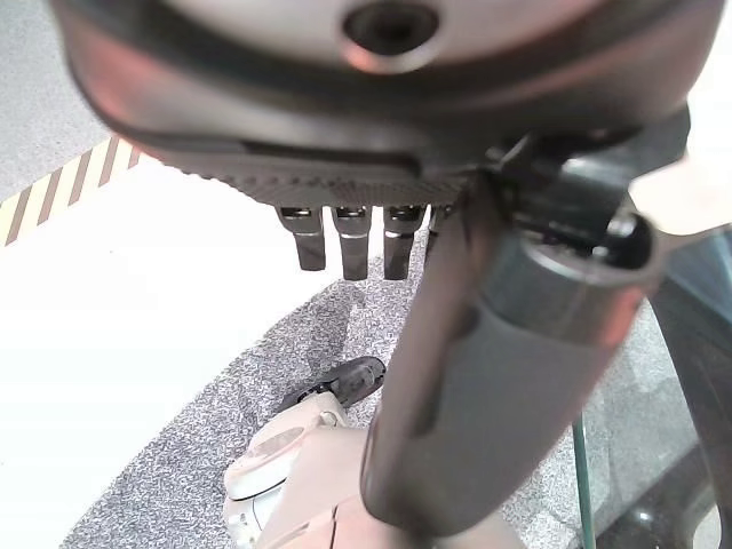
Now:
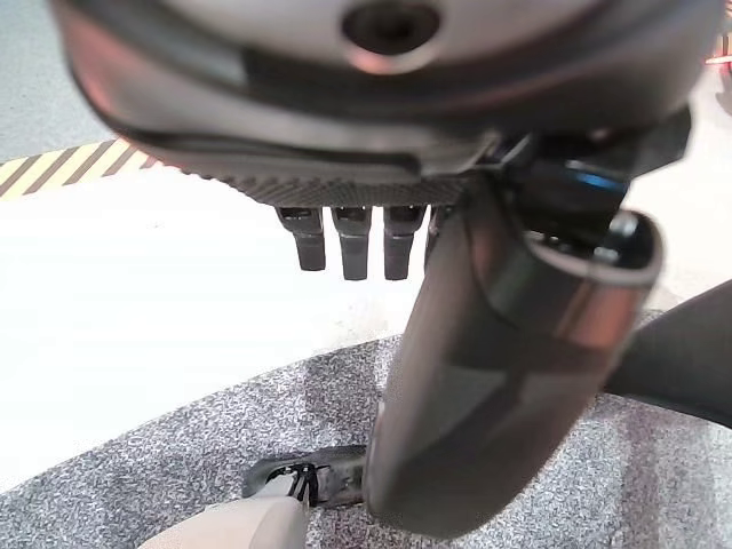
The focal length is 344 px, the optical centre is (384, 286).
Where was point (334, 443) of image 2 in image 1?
[335, 364]
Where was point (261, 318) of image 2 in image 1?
[241, 296]
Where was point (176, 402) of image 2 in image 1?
[203, 380]
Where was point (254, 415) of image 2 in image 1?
[268, 367]
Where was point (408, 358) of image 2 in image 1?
on the gripper
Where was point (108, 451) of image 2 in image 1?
[167, 434]
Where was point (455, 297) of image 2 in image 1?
on the gripper
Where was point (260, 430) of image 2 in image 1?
[277, 376]
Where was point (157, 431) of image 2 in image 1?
[198, 406]
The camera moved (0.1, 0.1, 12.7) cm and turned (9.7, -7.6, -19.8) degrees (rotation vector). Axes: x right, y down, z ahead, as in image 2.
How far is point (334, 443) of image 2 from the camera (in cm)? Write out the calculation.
Same point in image 1: (335, 364)
Lens distortion: small
With the camera's turn undone = (335, 364) rotated by (-9.7, 7.6, 19.8) degrees = (344, 411)
Parallax in y = 411 - 443 = -32 px
Pixels from centre = 411 - 286 = 125 px
Depth = (focal length × move down - pixels from centre × move ahead) / parallax = (344 × 0.1 - 125 × 12.7) / (-32) = (34.4 - 1587.5) / (-32) = -1553.1 / (-32) = 48.5 cm
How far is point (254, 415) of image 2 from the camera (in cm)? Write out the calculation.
Same point in image 1: (268, 367)
Lens distortion: small
With the camera's turn undone = (268, 367) rotated by (-9.7, 7.6, 19.8) degrees = (282, 388)
Parallax in x = 282 - 254 = 28 px
Pixels from centre = 282 - 384 = -102 px
Depth = (focal length × move right - pixels from centre × move ahead) / parallax = (344 × 0.1 - (-102) × 12.7) / 28 = (34.4 - (-1295.4)) / 28 = 1329.8 / 28 = 47.5 cm
